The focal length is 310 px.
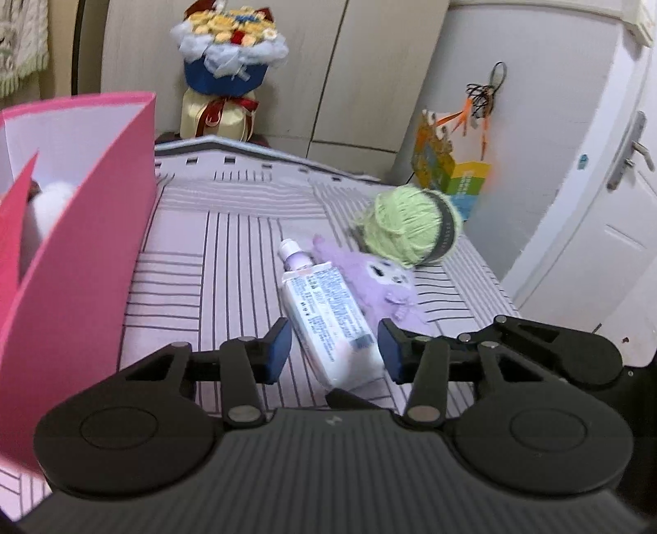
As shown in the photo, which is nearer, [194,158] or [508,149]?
[194,158]

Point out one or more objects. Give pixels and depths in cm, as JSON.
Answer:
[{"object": "striped cover", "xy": [214, 247], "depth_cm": 25.9}, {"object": "white tube", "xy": [325, 318], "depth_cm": 19.8}]

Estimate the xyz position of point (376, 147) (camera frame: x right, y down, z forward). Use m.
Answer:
(0.166, -0.387, 1.069)

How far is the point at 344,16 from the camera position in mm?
717

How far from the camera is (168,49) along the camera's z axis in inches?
24.79

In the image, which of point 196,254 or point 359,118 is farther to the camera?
point 359,118

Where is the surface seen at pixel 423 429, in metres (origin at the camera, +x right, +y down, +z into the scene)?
(0.019, 0.037, 0.055)

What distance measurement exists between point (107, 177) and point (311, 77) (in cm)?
85.9

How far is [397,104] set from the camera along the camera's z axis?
0.972 meters

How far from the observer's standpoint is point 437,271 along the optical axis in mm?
330

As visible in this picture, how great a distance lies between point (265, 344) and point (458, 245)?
343 mm

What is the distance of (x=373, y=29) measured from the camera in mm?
765

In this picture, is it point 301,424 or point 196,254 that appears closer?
point 301,424

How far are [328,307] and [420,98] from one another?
1059 mm

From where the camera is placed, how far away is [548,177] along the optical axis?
0.521 m

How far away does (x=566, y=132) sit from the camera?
1.519 feet

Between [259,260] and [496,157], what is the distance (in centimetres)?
67.3

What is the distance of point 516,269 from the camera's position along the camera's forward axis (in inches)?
24.85
